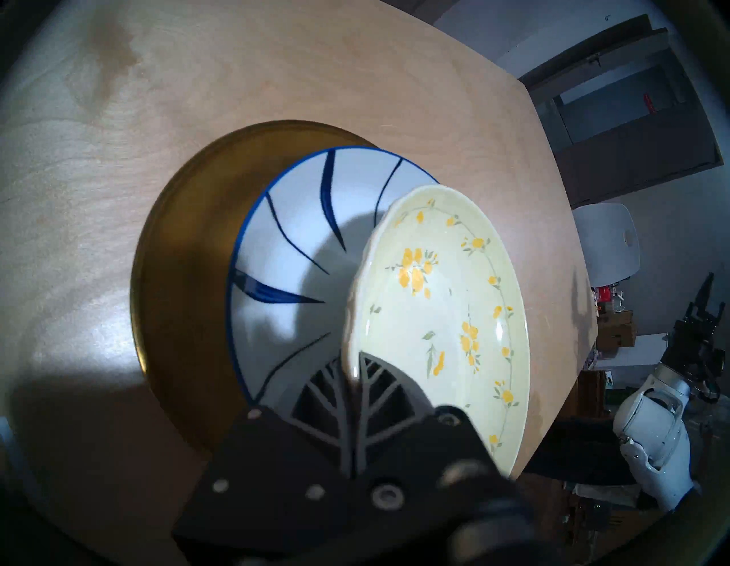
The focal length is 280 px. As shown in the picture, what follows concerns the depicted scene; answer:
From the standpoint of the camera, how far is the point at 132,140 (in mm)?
127

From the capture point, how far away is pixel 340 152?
0.519ft

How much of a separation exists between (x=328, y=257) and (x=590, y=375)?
277.8 cm

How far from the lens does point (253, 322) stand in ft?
0.42

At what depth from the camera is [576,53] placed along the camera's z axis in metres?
2.18

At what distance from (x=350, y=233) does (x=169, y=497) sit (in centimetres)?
18.1

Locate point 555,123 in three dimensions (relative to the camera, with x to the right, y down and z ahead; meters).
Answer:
(3.223, -2.571, 3.949)

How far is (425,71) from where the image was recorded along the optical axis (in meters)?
0.30

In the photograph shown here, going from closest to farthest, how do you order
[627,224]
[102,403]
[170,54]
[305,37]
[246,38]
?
[102,403] < [170,54] < [246,38] < [305,37] < [627,224]

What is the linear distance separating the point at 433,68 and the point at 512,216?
21.8 centimetres

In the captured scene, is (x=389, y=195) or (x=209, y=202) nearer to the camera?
(x=209, y=202)

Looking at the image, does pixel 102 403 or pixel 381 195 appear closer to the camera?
pixel 102 403

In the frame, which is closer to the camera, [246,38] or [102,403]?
[102,403]

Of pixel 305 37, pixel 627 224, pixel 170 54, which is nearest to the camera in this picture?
pixel 170 54

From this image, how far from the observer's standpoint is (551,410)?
1.182 ft

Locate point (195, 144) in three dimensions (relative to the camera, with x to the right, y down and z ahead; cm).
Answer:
(-9.4, -7.8, 14.7)

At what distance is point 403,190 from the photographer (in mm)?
202

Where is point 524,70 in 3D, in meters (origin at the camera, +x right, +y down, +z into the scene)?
(1.766, -2.229, 2.486)

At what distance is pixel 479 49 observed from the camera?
1.76 metres

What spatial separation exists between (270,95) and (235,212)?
10.0 cm

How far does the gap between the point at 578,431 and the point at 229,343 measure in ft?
6.11

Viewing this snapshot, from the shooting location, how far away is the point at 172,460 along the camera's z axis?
0.383 ft

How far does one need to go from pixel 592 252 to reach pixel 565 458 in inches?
42.38
